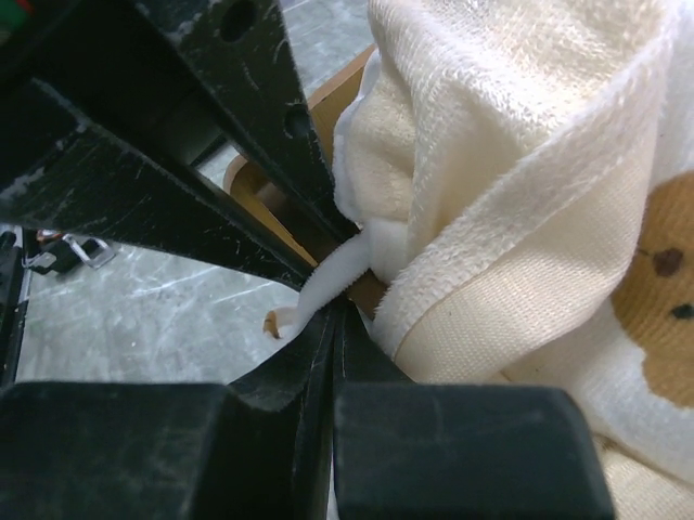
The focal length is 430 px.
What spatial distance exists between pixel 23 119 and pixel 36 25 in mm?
14

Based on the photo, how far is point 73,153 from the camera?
0.07 meters

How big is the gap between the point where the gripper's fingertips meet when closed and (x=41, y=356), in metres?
0.32

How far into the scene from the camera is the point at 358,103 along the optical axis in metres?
0.12

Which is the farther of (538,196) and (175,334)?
(175,334)

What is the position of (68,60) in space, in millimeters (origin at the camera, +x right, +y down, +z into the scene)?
(-47, -32, 69)

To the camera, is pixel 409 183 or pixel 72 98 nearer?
pixel 72 98

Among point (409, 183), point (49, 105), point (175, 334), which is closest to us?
point (49, 105)

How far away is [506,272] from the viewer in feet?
0.26

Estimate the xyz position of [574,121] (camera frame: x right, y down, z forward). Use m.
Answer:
(0.037, -0.023, 0.071)

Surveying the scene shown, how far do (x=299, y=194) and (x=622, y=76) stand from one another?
0.254ft

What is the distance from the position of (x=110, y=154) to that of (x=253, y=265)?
5.4 centimetres

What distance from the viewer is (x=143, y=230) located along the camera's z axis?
9.2 cm

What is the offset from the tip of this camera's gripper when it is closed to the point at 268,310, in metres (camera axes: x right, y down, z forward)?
(-0.050, 0.015, 0.122)

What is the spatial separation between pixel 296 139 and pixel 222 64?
0.03 meters

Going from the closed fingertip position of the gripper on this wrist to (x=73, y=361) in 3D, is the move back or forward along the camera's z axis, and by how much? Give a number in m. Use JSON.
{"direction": "forward", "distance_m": 0.173}

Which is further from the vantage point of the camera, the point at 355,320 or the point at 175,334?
the point at 175,334

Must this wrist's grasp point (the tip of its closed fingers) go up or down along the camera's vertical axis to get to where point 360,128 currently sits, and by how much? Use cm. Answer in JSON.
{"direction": "up", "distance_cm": 5.3}

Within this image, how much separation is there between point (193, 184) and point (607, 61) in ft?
0.28

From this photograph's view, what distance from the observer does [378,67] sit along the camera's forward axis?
0.11 metres

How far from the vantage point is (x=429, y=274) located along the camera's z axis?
8.8 cm

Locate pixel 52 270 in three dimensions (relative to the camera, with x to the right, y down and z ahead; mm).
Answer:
(-271, 11, 378)

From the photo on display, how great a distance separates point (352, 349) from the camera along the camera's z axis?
0.322ft

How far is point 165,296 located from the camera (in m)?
0.32

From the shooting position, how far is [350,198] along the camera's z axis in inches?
4.56

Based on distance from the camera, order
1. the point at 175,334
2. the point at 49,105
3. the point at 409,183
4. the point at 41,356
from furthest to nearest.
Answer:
the point at 41,356
the point at 175,334
the point at 409,183
the point at 49,105
